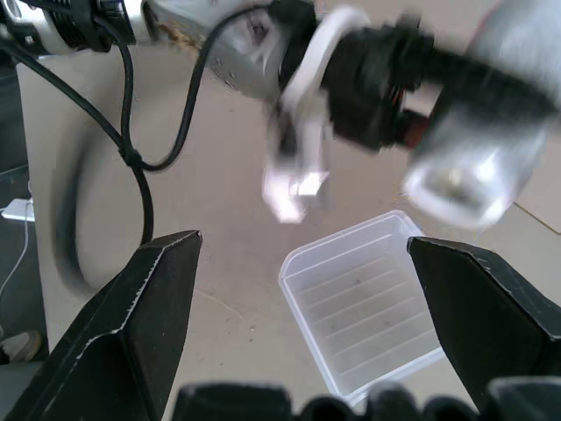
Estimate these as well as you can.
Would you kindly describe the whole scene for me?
The view looks past two black gripper fingers onto a pale tabletop, where a white, ridged, open container is sitting. Across the top is blurry robotic equipment in silver, black and white, with dark cables looping down at the left. A strip of dark floor is visible along the left edge.

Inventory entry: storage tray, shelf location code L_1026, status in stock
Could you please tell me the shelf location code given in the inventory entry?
The shelf location code is L_1026.

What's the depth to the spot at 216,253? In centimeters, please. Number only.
30.4

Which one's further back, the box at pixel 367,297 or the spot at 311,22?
box at pixel 367,297

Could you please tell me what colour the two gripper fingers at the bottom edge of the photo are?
The two gripper fingers are black.

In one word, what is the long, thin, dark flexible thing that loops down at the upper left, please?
Cable

